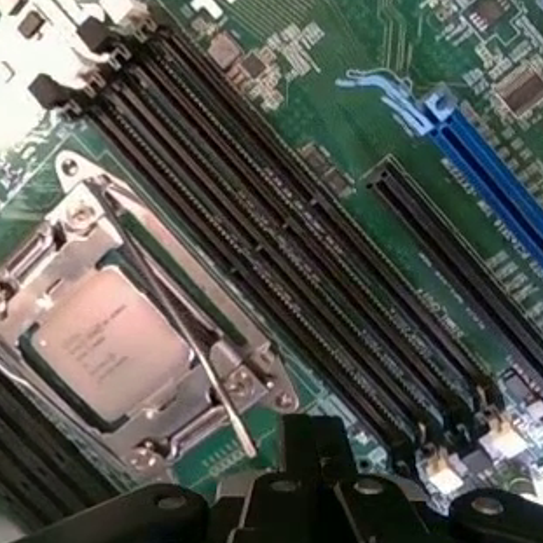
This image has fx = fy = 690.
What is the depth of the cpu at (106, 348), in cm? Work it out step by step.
Physical span ≈ 4.3 cm
Edge pixels: (58, 298), (153, 398)
Apparent span = √((153 - 58)² + (398 - 298)²) = 138 px
Depth = focal length × physical span / apparent span = 690 × 4.3 / 138 = 21.5 cm
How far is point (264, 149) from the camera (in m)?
0.186
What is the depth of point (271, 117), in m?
0.187
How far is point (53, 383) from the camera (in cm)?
22.7
